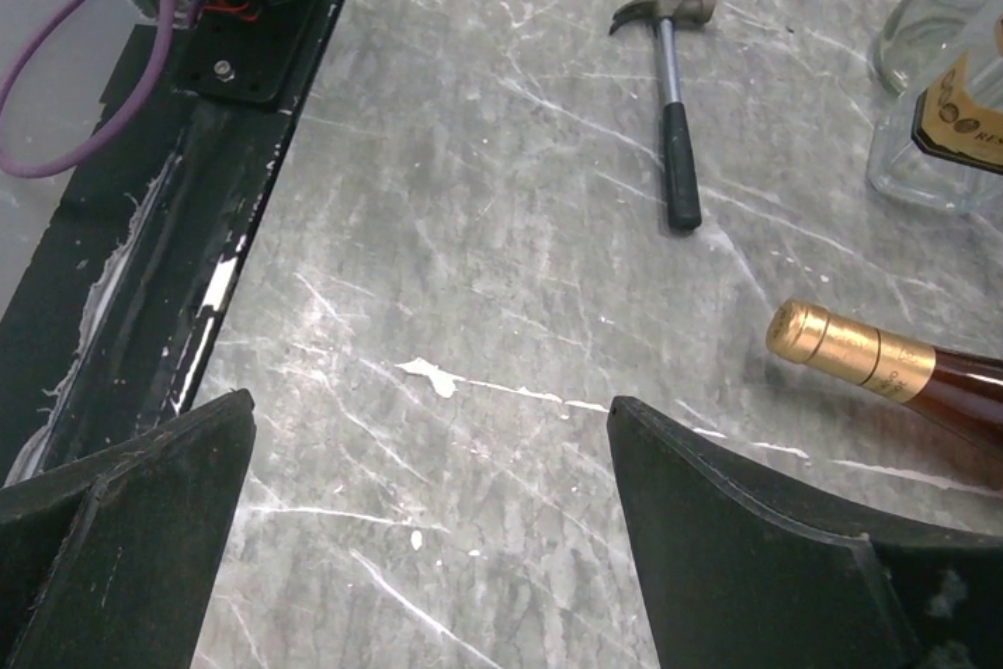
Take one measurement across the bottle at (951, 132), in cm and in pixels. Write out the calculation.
Physical size ≈ 9.0 cm
Edges: (951, 41), (951, 211)
Size in the image = 211 - 41 = 170 px
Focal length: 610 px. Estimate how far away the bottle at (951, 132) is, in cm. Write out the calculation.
Distance = focal length · physical size / size in the image = 610 · 9.0 / 170 = 32.3 cm
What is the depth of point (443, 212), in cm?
35.8
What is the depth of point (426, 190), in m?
0.363
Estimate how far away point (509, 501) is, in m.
0.304
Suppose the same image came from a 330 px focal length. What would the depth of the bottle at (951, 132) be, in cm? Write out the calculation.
Distance = focal length · physical size / size in the image = 330 · 9.0 / 170 = 17.5 cm
